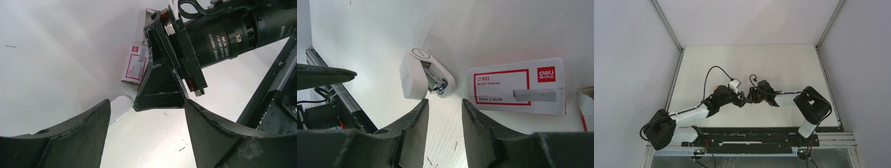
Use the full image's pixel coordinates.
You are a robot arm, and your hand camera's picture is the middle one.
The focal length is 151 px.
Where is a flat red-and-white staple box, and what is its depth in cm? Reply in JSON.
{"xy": [517, 85], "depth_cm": 10.8}
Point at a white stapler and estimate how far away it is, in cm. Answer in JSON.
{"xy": [419, 75], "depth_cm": 13.7}
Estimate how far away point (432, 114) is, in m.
0.191
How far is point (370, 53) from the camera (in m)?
0.262
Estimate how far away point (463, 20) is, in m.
0.143
